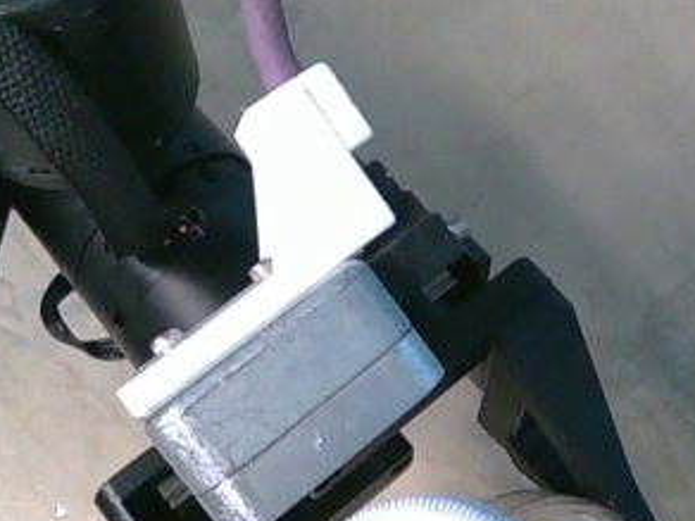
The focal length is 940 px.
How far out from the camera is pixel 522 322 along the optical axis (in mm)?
214

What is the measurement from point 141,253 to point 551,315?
0.096m

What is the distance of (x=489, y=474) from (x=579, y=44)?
0.225m

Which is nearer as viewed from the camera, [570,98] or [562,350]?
[562,350]

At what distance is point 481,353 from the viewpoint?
0.216 metres

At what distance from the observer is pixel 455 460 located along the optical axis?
381mm

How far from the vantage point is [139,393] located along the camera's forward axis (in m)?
0.143

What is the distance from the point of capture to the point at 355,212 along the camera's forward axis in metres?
0.153

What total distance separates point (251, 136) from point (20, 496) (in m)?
0.297

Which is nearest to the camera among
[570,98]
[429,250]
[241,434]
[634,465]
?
[241,434]

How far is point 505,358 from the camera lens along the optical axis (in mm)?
214

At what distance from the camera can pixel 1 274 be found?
0.451m

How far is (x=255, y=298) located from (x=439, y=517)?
64 millimetres

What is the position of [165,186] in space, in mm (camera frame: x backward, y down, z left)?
(-227, -18, 43)

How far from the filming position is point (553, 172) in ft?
1.428

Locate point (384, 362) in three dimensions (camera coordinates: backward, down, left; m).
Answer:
(-0.150, 0.016, -0.006)

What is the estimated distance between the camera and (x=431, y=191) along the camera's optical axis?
0.440 metres

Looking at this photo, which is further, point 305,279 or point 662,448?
point 662,448

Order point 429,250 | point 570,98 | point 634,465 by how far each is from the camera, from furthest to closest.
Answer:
1. point 570,98
2. point 634,465
3. point 429,250

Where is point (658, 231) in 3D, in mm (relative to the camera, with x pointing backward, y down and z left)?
(-414, -13, -141)

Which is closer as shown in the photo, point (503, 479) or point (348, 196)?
point (348, 196)

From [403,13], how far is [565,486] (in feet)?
1.053

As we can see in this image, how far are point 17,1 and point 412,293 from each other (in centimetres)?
9.8
